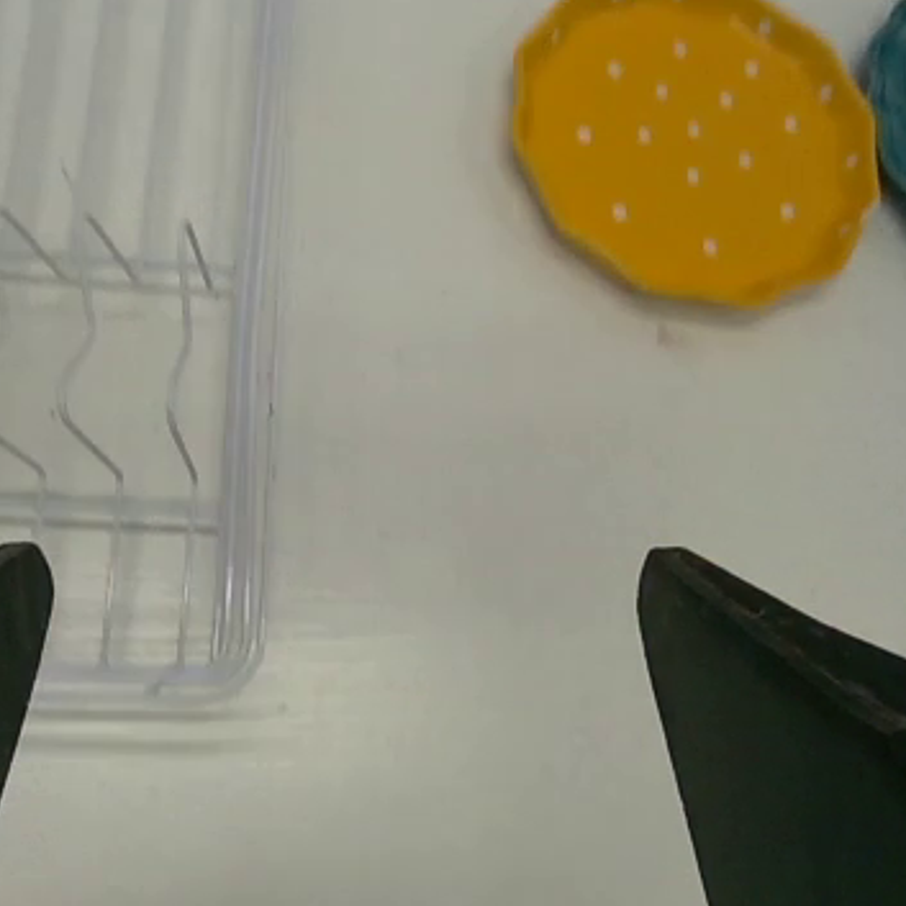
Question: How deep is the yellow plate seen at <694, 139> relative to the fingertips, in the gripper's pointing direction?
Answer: In the pointing direction, the distance still to close between the jaws and the yellow plate seen at <694, 139> is 14.3 inches.

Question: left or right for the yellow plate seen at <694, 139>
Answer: Aligning the TCP with the yellow plate seen at <694, 139> requires a shift to the right.

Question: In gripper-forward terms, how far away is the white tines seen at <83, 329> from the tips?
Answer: The approach-axis offset between the TCP and the white tines seen at <83, 329> is 9.4 inches.

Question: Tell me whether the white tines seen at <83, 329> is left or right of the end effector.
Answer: To line up with the white tines seen at <83, 329>, the gripper must shift left.

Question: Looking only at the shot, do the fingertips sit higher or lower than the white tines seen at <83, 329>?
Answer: In the shot, the fingertips appear lower than the white tines seen at <83, 329>.

